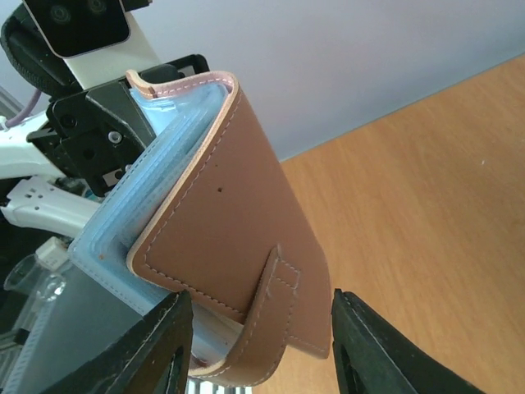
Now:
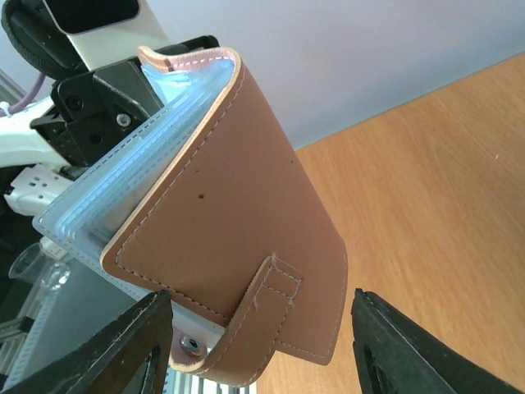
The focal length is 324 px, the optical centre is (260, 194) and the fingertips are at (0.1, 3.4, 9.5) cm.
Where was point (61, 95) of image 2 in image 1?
[56, 114]
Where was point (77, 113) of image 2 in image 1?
[71, 131]
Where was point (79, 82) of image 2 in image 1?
[72, 102]
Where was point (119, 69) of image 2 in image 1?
[110, 90]
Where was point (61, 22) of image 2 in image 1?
[54, 46]
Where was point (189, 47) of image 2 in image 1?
[178, 66]
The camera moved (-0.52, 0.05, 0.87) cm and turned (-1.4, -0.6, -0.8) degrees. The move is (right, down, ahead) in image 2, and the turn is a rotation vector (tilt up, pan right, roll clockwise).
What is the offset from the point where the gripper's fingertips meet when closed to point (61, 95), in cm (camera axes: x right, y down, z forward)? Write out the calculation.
Match in image 1: (56, 114)
Lens distortion: small
With the camera's turn undone = (56, 114) rotated by (1.4, 0.6, 0.8) degrees = (61, 103)
Disparity in y = 103 - 95 = 8 px, too small to triangulate
Depth by eye: about 16.6 cm
Right of the camera = (x - centre x) * depth / focal length = (61 - 260) * 16.6 / 324 = -10.2 cm
Down from the camera = (y - centre y) * depth / focal length = (95 - 194) * 16.6 / 324 = -5.1 cm
From the fingertips = (right, down, depth) - fingertips = (-10.2, -5.1, 16.6) - (0.1, 3.4, 9.5) = (-10.3, -8.5, 7.1) cm
Between the fingers? no
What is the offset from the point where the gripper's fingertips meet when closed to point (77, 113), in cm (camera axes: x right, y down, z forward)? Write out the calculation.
Match in image 1: (71, 131)
Lens distortion: small
With the camera's turn undone = (71, 131) rotated by (1.4, 0.6, 0.8) degrees = (76, 121)
Disparity in y = 121 - 113 = 8 px, too small to triangulate
Depth by eye: about 17.2 cm
Right of the camera = (x - centre x) * depth / focal length = (77 - 260) * 17.2 / 324 = -9.7 cm
Down from the camera = (y - centre y) * depth / focal length = (113 - 194) * 17.2 / 324 = -4.3 cm
From the fingertips = (right, down, depth) - fingertips = (-9.7, -4.3, 17.2) - (0.1, 3.4, 9.5) = (-9.8, -7.7, 7.7) cm
Between the fingers? no
